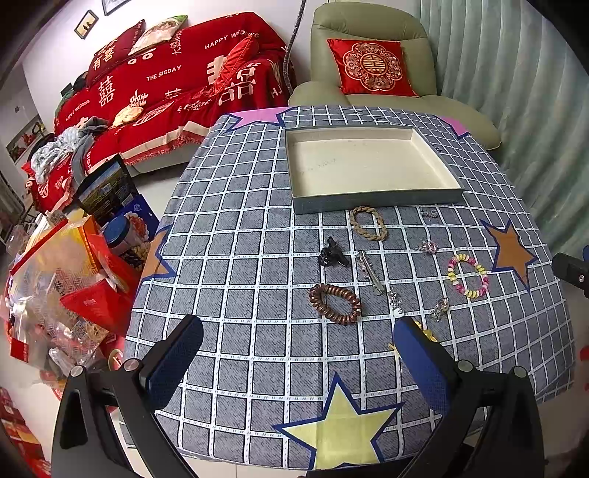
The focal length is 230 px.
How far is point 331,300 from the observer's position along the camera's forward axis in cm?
25.4

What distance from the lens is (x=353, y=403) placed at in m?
0.189

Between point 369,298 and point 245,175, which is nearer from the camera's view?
point 369,298

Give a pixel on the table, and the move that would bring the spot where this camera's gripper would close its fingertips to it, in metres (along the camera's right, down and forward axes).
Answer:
(239, 228), offset (-0.083, -0.068, 0.189)

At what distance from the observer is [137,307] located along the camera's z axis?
0.256m

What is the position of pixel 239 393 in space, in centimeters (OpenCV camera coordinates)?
(-6.1, 15.0, 20.2)

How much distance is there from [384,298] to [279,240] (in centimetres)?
15.4

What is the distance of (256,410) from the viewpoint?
19.1 cm

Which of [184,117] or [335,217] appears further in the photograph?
[184,117]

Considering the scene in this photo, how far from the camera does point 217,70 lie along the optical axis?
3.507 feet

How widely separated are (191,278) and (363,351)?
23.3 cm

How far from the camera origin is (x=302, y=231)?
12.13 inches

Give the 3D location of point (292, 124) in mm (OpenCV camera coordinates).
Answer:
(-11, -305, 485)

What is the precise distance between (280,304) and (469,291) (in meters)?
0.248

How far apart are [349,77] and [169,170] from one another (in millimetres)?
1244

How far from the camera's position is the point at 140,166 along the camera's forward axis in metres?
1.122

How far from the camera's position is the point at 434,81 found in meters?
0.903

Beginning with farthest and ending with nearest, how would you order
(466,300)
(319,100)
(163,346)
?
(319,100) > (466,300) > (163,346)

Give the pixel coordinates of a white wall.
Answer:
[228,7]
